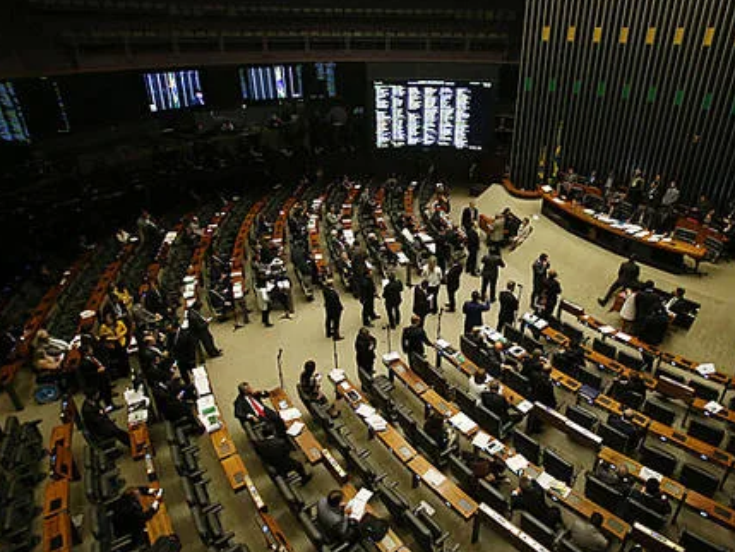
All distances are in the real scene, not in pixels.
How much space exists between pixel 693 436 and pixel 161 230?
49.3 feet

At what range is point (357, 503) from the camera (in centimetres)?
651

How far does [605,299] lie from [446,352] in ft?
15.9

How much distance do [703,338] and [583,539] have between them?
6822 millimetres

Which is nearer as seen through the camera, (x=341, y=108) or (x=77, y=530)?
(x=77, y=530)

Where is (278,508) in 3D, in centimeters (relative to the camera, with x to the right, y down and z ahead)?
(-128, 340, 765)

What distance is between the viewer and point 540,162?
17.9 meters

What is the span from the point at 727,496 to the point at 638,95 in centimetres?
1243

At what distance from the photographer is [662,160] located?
15.1m

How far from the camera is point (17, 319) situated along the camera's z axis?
11.8m

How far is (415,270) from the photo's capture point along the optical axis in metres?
14.0

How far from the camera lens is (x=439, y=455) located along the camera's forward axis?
7.44 m

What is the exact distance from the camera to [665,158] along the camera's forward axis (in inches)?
590

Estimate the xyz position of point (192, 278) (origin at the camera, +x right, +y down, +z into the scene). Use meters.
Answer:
(-4.14, 0.06, 12.68)

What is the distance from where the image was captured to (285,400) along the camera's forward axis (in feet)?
28.9

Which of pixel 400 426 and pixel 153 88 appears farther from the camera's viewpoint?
pixel 153 88

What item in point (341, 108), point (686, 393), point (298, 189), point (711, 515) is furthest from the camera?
point (341, 108)

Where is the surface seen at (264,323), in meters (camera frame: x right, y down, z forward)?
(-2.32, 1.08, 11.99)

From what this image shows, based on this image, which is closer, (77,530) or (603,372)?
(77,530)

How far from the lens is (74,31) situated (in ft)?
46.3

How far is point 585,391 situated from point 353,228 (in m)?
10.3

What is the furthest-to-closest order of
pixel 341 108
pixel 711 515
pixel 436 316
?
pixel 341 108 > pixel 436 316 > pixel 711 515

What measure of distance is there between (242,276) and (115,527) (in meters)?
6.80
